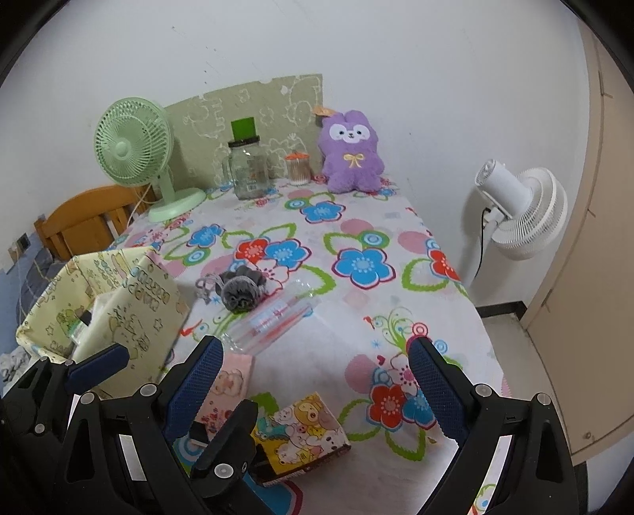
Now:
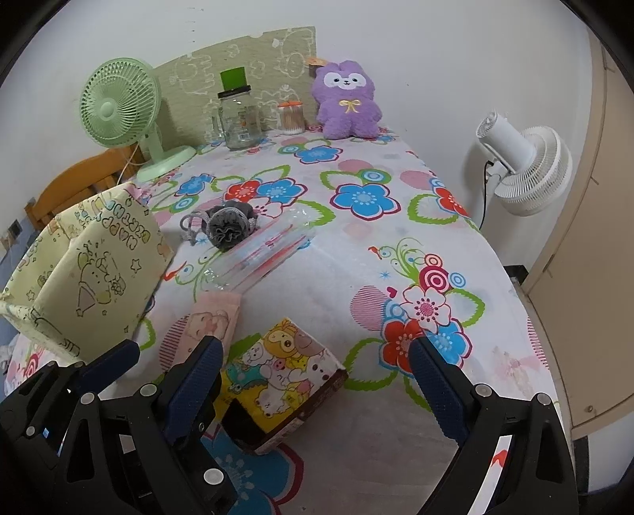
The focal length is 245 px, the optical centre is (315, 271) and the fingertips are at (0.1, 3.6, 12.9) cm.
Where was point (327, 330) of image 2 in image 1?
[325, 391]
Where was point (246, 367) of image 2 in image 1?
[275, 423]
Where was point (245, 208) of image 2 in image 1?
[255, 276]
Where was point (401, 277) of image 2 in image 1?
[390, 345]
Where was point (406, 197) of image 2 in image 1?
[401, 263]
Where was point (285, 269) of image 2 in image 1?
[291, 336]
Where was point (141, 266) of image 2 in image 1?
[162, 325]
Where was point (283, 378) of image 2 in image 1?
[301, 440]
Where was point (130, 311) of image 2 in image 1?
[153, 364]
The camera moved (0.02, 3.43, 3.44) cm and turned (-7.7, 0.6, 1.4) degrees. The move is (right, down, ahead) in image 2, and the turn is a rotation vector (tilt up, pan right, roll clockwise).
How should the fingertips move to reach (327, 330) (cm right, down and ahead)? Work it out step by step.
Match in image 1: (325, 391)
Lens distortion: too large to triangulate
Estimated depth ~ 16.5 cm
Right of the camera ~ 0.9 cm
Down from the camera ~ 4.1 cm
Offset = (right, down, depth) - fingertips = (0.9, 4.1, 16.5) - (0.1, 3.6, 12.9) = (0.8, 0.5, 3.6) cm
Is that point where the fingertips would close? no
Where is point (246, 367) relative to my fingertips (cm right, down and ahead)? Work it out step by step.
Match in image 1: (275, 423)
Lens distortion: too large to triangulate
Estimated depth ~ 12.0 cm
Right of the camera ~ -3.7 cm
Down from the camera ~ 5.1 cm
Offset = (right, down, depth) - fingertips = (-3.7, 5.1, 12.0) - (0.1, 3.6, 12.9) = (-3.8, 1.5, -0.9) cm
Is that point where the fingertips would close? maybe
